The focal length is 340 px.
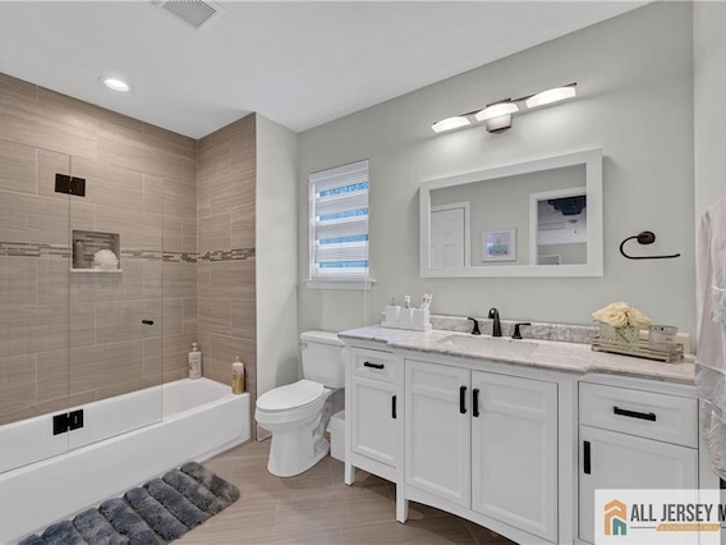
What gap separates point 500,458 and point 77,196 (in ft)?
10.3

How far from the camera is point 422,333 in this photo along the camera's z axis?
84.8 inches

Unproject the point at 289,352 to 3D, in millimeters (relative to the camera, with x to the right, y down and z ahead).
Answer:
(-650, 699, 2941)

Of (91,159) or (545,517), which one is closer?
(545,517)

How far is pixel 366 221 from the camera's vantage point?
2654 millimetres

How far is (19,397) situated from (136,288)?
0.96 meters

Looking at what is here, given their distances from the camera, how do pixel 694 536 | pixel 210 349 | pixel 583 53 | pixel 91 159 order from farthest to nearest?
pixel 210 349, pixel 91 159, pixel 583 53, pixel 694 536

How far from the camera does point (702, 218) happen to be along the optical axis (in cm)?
132

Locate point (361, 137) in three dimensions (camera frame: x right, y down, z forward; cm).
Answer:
(-2, -106, 267)

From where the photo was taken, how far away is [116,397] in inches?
99.4

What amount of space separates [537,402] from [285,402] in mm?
1504

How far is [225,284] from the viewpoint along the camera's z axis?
2.91 m

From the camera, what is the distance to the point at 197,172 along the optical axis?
3.17 meters

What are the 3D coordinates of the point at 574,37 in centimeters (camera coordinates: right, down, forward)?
(113, -126, 187)

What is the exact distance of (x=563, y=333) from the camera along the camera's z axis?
186 centimetres

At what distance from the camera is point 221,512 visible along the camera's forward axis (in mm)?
1867

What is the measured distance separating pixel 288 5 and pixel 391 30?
0.56 m

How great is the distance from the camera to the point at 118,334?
2561 millimetres

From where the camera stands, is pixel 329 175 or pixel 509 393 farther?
pixel 329 175

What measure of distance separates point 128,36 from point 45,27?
0.39 meters

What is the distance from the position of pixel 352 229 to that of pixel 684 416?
2111mm

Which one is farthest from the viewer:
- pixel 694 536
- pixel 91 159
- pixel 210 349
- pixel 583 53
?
pixel 210 349

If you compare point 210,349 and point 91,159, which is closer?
point 91,159
